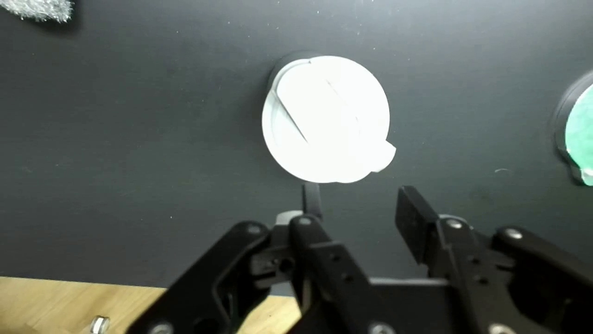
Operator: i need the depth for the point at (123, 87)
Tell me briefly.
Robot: 44.7 cm from the camera.
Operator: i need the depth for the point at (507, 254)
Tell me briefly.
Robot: 11.6 cm from the camera.
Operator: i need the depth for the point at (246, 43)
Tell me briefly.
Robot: 43.8 cm from the camera.
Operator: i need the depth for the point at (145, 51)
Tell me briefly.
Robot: 43.4 cm from the camera.
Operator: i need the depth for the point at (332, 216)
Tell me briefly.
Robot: 52.9 cm from the camera.
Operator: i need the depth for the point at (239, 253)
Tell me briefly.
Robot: 10.4 cm from the camera.
